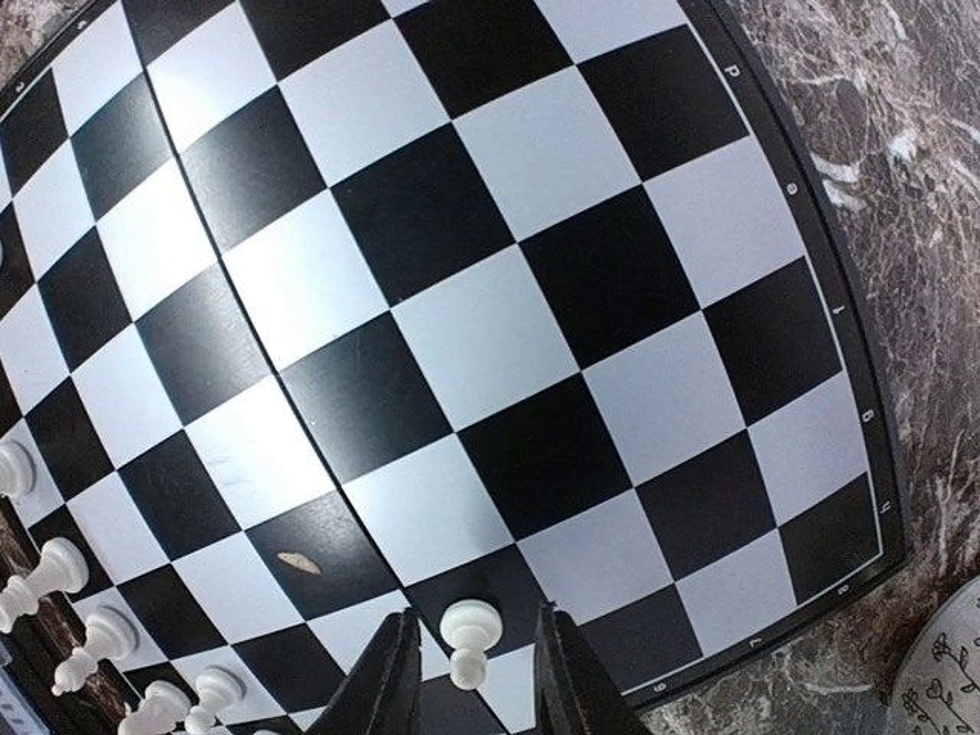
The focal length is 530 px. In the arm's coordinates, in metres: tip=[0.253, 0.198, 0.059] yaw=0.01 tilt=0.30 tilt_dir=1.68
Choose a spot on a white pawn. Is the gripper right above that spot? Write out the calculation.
White pawn: at (111, 634)
Spot straight below the gripper: (481, 560)
Gap right in the picture: about -0.122 m
Gap up in the picture: about -0.040 m
Picture right, in the arm's axes = (cos(yaw), sin(yaw)) = (cos(0.01), sin(0.01)) = (1.000, 0.010)
Picture up, in the arm's axes = (-sin(yaw), cos(yaw)) = (-0.010, 1.000)
Move = gap right * picture right + gap up * picture up = -0.122 * (1.000, 0.010) + (-0.040) * (-0.010, 1.000) = (-0.122, -0.041) m
New position = tip + move = (0.253, 0.198) + (-0.122, -0.041) = (0.131, 0.157) m
Distance to move = sqrt((-0.122)^2 + (-0.041)^2) = 0.129 m
Lined up (within 0.02 m)? 0.129 >= 0.02, so no
